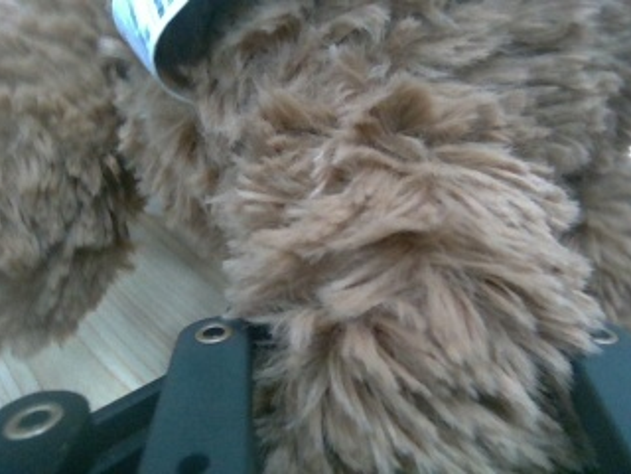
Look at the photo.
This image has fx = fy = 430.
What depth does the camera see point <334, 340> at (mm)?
about 66 mm
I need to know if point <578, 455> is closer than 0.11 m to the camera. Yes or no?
yes
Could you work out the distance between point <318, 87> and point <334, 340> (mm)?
about 42 mm
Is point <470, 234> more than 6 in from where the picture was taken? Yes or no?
no
